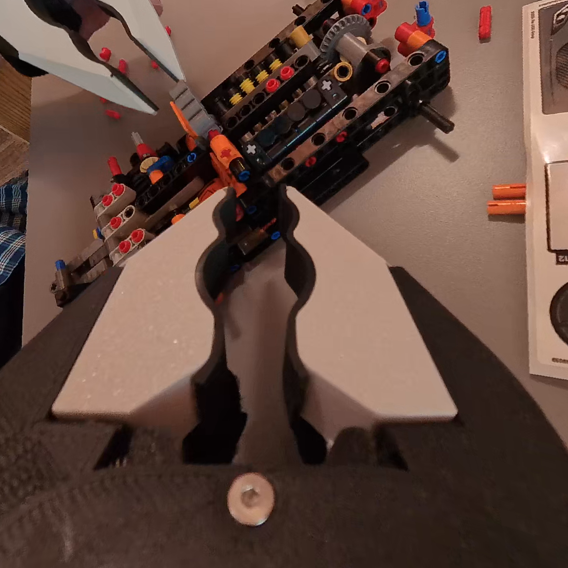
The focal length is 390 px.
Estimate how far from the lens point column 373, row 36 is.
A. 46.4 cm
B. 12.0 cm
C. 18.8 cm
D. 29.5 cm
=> C
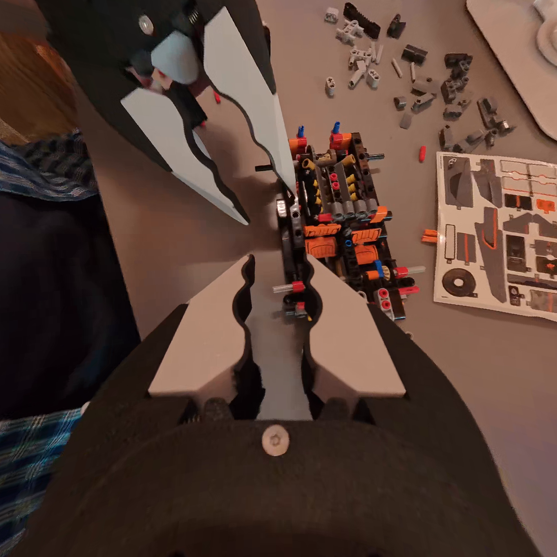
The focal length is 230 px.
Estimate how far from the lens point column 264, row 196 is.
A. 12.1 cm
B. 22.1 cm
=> B
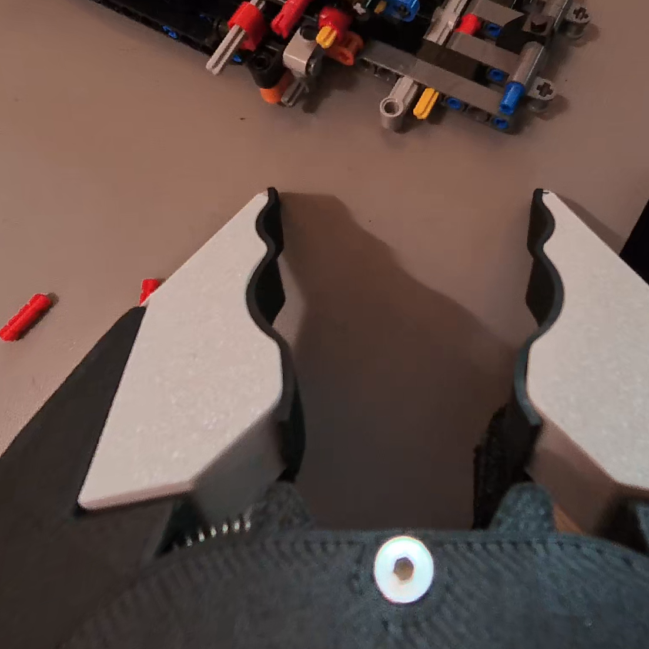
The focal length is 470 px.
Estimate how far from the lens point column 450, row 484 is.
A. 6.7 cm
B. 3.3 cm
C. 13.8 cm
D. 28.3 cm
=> C
